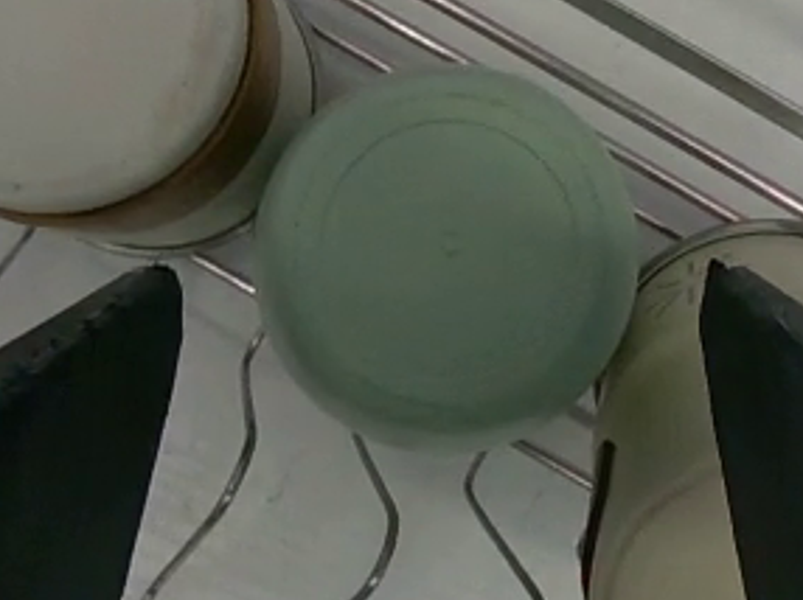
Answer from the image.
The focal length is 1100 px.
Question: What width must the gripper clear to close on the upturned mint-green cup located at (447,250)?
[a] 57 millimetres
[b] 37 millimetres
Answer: a

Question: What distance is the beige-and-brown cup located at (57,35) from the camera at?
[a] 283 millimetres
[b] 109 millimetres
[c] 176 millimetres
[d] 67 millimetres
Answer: c

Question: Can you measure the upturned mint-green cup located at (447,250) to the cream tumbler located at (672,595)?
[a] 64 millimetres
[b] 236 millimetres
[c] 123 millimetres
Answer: a

